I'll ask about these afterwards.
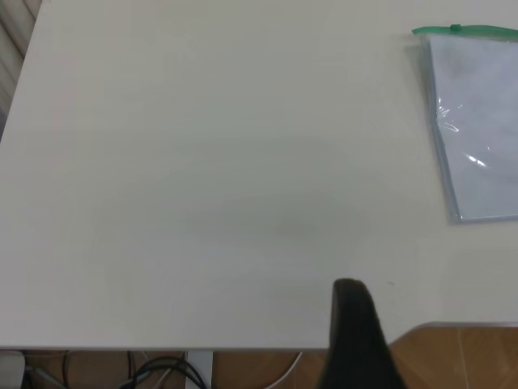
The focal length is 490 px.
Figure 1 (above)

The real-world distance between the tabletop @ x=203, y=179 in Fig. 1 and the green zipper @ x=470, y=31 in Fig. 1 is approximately 357 mm.
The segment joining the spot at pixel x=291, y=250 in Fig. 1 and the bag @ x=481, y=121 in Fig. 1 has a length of 255 mm.
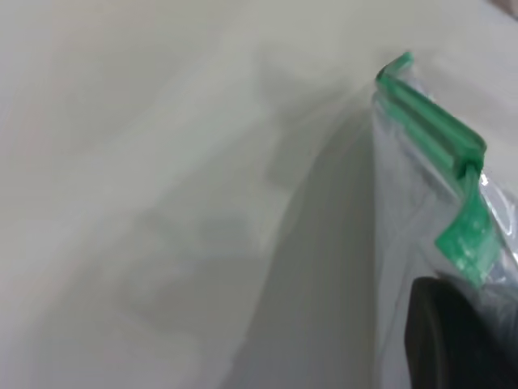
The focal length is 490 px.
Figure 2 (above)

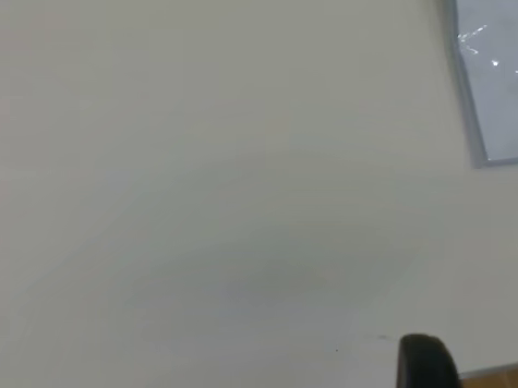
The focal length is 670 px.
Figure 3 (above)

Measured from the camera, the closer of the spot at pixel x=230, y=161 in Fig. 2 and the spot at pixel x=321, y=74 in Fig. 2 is the spot at pixel x=230, y=161 in Fig. 2.
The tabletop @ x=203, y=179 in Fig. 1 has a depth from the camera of 524 mm.
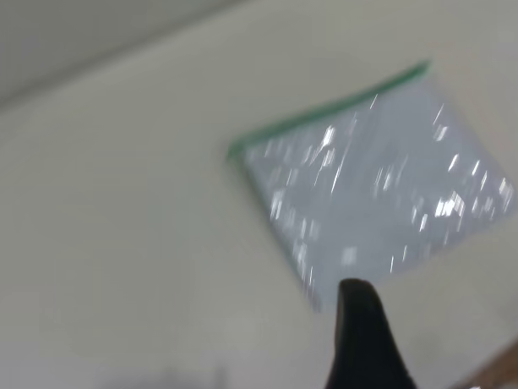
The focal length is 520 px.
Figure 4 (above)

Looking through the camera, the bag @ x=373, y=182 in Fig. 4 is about 664 mm away.
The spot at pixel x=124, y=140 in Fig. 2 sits 277 mm from the camera.
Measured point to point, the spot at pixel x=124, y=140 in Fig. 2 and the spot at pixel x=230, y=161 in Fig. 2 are 62 mm apart.
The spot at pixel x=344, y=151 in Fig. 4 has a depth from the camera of 674 mm.
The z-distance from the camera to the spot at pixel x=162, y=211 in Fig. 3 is 530 mm.
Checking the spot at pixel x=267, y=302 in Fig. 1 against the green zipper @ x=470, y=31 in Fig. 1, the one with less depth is the spot at pixel x=267, y=302 in Fig. 1.
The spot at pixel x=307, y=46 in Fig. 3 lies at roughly 601 mm from the camera.
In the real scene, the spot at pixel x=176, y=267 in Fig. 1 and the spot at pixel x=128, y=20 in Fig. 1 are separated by 331 mm, point to point.
